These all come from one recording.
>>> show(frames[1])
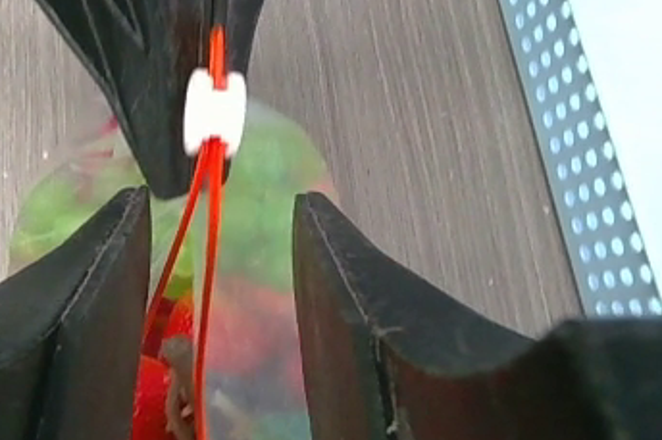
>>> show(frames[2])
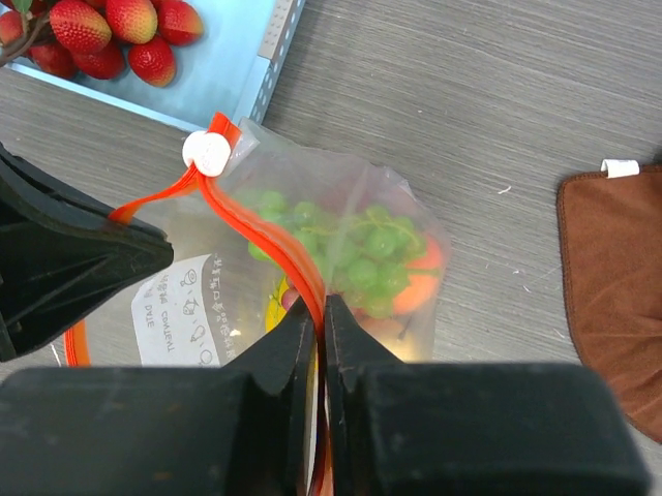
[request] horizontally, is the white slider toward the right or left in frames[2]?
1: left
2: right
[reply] 1
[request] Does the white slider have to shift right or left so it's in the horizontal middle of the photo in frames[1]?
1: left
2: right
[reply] 2
